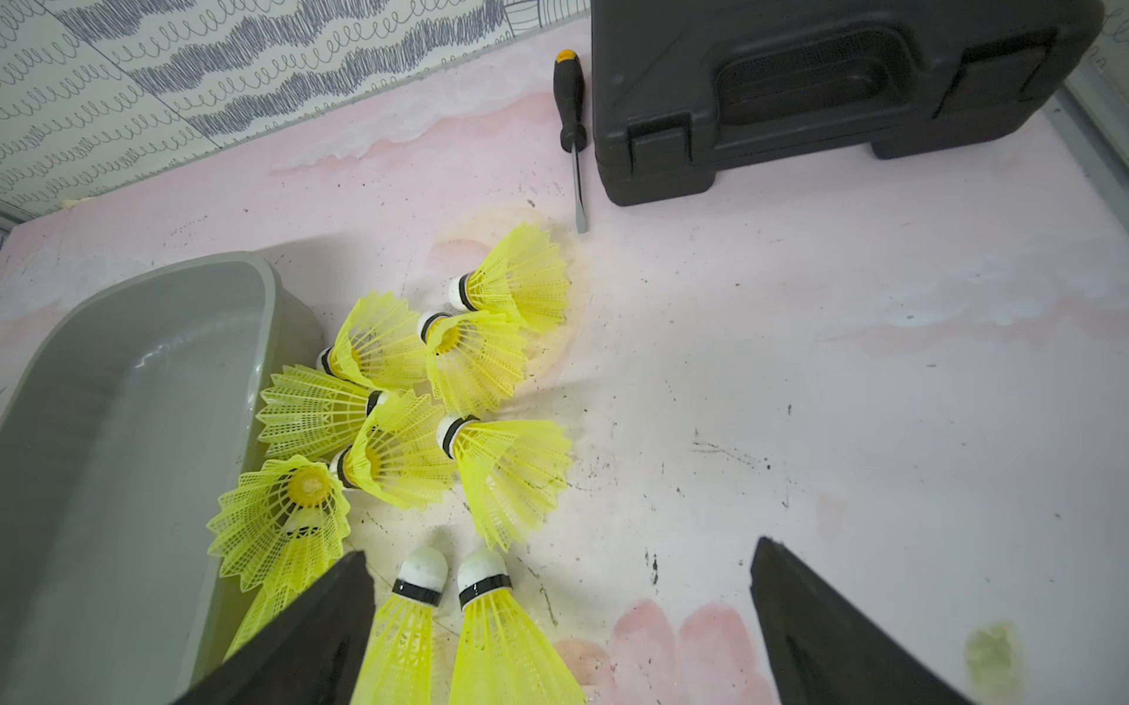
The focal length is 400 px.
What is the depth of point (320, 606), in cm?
7.6
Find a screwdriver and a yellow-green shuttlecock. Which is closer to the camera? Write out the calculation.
Screwdriver: pixel (566, 71), depth: about 31.2 cm
Yellow-green shuttlecock: pixel (519, 282), depth: about 23.0 cm
Depths: 23.0 < 31.2
Closer: yellow-green shuttlecock
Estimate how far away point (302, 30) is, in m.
0.40
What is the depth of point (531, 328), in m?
0.24
